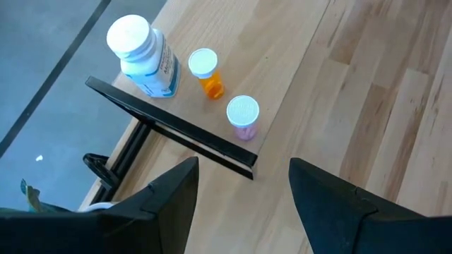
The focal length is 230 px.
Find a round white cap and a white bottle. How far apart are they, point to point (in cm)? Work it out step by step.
Round white cap: at (242, 110), depth ≈ 18.5 cm
White bottle: at (135, 41), depth ≈ 19.0 cm
Offset across the image ≈ 10.6 cm
Depth offset = 19.0 - 18.5 = 0.5 cm
Distance = √(offset across the image² + depth offset²) = √(10.6² + 0.5²) = 10.6 cm
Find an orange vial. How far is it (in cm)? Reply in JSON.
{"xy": [203, 60], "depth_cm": 20.1}
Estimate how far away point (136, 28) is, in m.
0.19
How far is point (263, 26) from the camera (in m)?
0.28
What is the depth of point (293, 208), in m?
0.35
